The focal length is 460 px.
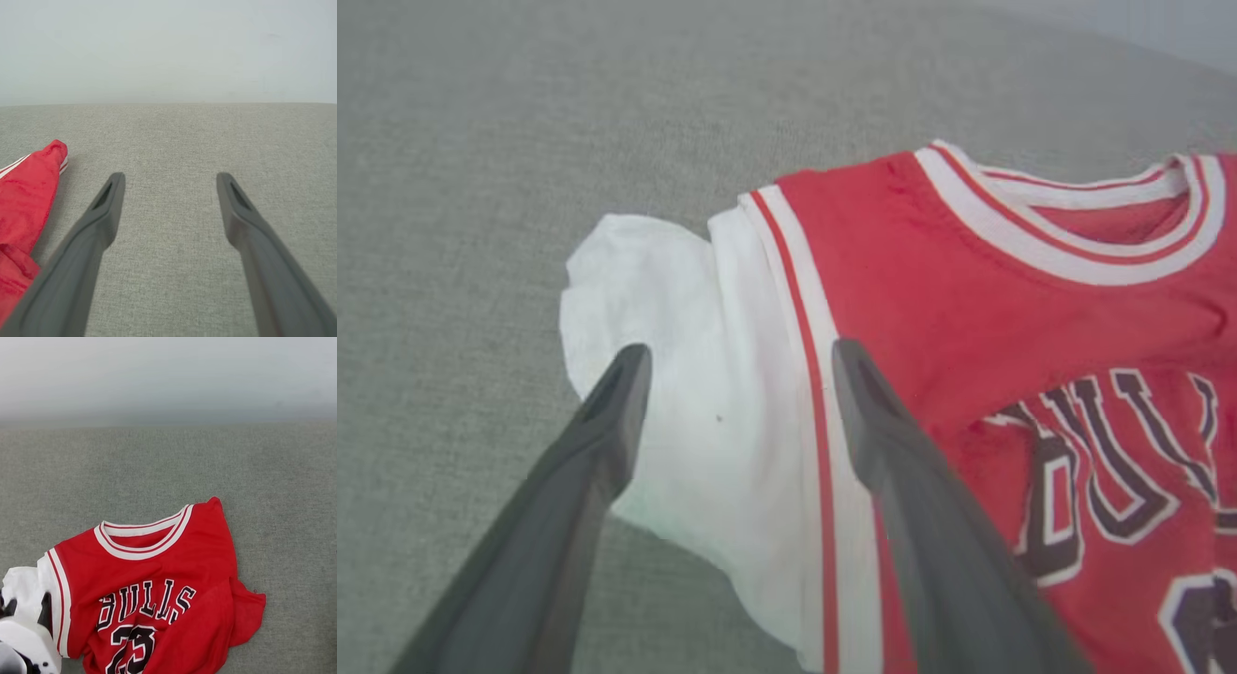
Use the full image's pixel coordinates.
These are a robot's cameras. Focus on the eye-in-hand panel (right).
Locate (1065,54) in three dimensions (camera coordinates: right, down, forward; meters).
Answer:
(0.179, -0.181, 0.291)

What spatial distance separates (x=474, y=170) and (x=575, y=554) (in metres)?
0.184

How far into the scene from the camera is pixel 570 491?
0.067 meters

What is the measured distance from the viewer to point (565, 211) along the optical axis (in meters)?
0.179

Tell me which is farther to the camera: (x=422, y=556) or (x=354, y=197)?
(x=354, y=197)

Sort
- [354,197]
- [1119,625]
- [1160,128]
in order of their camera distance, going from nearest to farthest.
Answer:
1. [1119,625]
2. [354,197]
3. [1160,128]

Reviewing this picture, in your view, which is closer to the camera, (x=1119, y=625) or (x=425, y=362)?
(x=1119, y=625)

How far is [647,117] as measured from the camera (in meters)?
0.206

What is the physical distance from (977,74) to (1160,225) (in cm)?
12.8

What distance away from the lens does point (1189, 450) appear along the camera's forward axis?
0.519 ft

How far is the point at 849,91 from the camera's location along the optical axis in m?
0.234

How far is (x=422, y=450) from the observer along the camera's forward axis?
0.140 metres

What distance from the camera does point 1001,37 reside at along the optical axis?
0.288 m

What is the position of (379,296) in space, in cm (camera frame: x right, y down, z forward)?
(-14.6, -1.5, 15.5)

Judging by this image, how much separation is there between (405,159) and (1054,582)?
27.3cm

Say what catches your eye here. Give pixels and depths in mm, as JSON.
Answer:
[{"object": "crumpled white sleeve", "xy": [693, 374], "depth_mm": 152}]

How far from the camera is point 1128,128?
26.1 cm

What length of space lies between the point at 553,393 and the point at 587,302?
0.107 ft
